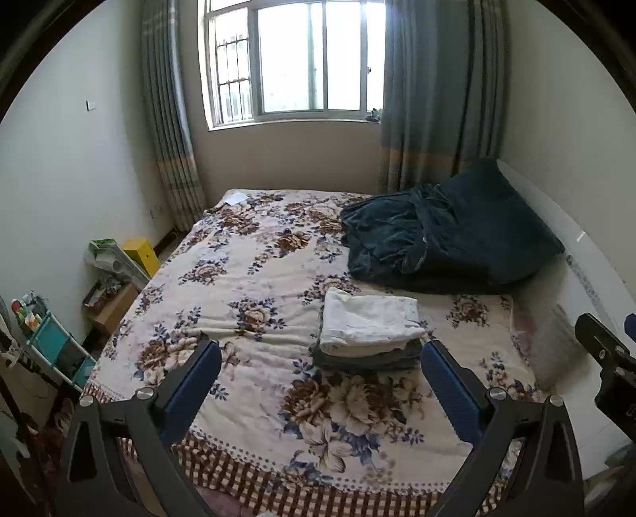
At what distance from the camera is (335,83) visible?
1.397m

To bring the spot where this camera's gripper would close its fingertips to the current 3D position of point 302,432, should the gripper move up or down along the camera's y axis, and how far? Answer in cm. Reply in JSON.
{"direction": "down", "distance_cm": 40.7}

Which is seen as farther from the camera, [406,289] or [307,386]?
[406,289]

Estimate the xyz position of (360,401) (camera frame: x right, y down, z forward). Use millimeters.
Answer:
(119, 378, 621)

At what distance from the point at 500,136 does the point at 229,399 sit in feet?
6.821

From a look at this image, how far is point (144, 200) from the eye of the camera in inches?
66.06

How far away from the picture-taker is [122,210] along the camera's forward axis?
1453 mm

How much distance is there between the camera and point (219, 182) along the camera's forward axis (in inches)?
75.65

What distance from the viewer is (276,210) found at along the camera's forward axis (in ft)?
4.686

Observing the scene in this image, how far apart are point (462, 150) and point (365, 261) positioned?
115.3 cm

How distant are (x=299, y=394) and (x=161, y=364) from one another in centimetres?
49.3

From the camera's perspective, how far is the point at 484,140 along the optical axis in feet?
3.937

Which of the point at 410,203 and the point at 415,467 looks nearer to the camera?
the point at 415,467

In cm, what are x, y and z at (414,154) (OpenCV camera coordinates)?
(65.9, -79.1, 144.6)

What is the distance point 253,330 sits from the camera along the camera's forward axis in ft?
2.643

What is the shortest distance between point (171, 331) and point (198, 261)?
419 mm

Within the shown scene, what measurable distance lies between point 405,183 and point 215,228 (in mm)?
1302

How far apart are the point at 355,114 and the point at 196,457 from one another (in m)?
2.057

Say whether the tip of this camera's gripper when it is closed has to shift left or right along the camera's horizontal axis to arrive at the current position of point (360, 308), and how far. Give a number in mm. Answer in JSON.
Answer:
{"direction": "right", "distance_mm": 125}

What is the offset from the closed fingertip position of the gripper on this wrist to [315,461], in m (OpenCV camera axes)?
(-0.007, 0.463, 0.355)

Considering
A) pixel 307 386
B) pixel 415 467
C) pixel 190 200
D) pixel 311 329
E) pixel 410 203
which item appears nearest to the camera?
pixel 415 467

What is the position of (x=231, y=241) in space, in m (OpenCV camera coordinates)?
(-0.456, -0.145, 1.211)

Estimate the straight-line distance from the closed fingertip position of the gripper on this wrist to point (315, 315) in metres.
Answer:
0.742

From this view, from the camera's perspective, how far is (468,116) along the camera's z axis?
113.7cm

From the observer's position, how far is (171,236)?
2.112m

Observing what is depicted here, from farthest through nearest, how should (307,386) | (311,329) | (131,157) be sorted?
(131,157)
(311,329)
(307,386)
